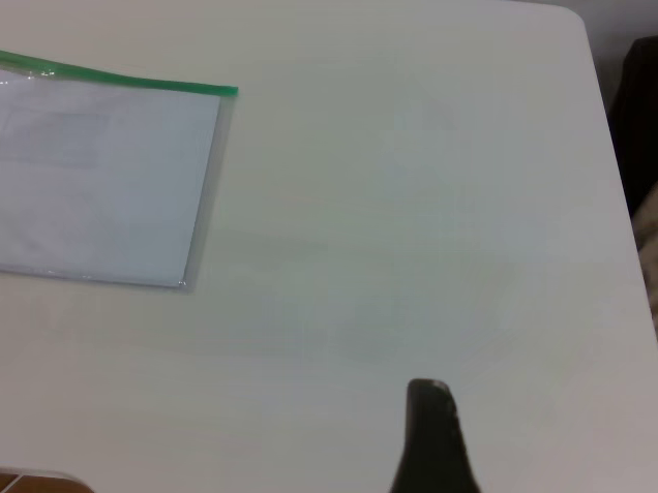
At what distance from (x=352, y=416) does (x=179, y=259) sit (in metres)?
0.195

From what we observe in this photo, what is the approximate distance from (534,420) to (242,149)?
0.350 meters

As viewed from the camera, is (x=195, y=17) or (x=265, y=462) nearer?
(x=265, y=462)

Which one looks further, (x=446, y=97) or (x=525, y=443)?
(x=446, y=97)

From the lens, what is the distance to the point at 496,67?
0.686m

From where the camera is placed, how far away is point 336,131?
0.623 meters

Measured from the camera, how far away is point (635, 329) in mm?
534

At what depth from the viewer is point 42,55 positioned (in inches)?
25.46

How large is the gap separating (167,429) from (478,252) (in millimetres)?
300

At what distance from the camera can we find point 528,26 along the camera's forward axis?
724mm

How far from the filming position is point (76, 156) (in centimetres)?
58.3

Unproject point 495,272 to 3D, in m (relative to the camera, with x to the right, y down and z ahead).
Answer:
(0.145, 0.023, 0.553)

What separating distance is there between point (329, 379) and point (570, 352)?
0.652 ft

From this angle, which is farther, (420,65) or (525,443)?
(420,65)

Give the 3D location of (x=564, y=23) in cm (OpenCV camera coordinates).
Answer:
(26.9, -25.6, 73.2)

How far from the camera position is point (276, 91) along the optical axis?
2.117ft

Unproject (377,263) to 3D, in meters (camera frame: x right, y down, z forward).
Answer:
(0.042, 0.015, 0.550)

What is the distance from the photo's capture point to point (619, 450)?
1.575 ft

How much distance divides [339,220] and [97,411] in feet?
0.834

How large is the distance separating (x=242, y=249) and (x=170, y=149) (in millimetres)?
130

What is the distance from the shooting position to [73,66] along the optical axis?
641 millimetres
